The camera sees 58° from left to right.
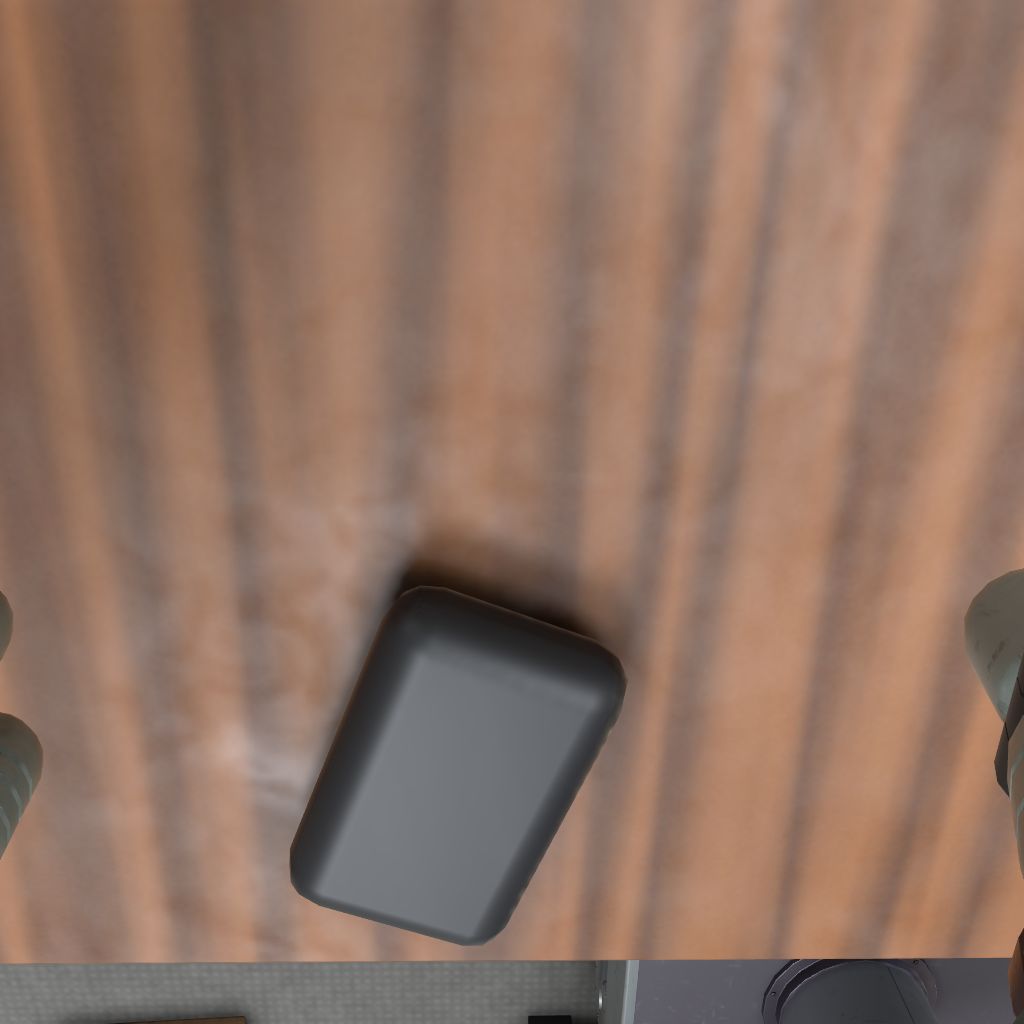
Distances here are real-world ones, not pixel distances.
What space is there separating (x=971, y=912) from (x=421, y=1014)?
1304 millimetres

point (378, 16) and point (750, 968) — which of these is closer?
point (378, 16)

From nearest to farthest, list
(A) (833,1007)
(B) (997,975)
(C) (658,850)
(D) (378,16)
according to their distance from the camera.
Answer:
(D) (378,16) < (C) (658,850) < (A) (833,1007) < (B) (997,975)

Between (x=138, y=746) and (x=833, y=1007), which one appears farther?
(x=833, y=1007)

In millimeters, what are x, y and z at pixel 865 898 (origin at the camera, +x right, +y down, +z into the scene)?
(149, 163, 386)

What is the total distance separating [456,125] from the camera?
0.265 metres

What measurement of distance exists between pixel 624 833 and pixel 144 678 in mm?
196

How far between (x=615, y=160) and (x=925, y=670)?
0.712ft

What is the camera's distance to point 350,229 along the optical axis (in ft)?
0.906

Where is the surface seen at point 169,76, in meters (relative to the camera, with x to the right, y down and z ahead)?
(-0.097, -0.123, 0.259)

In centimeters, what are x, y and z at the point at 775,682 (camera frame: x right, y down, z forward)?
(9.9, 6.4, 34.3)

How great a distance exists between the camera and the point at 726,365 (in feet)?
0.968

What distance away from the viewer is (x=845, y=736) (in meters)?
0.353

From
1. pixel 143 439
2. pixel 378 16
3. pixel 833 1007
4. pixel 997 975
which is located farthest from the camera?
pixel 997 975

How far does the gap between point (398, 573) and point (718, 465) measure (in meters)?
0.116

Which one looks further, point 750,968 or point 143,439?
point 750,968

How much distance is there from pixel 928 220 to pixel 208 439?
0.236m

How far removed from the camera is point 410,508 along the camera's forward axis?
0.312 m

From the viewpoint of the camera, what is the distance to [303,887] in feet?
1.104

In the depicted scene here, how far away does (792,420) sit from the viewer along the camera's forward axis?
0.303 meters

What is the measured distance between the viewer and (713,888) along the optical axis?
38.2 cm

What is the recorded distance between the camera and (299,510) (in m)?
0.312

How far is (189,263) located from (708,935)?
0.335 m
